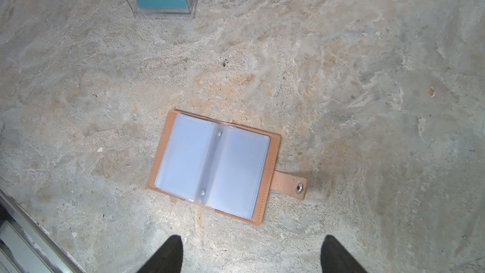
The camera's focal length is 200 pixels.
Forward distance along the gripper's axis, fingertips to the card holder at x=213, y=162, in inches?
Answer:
5.9 in more.
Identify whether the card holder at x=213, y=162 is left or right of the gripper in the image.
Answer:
Should be left.
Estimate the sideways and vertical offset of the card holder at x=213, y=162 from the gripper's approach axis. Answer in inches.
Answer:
It's 1.6 in to the left and 2.3 in down.
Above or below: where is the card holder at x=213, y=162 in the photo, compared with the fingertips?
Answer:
In the photo, the card holder at x=213, y=162 is above the fingertips.
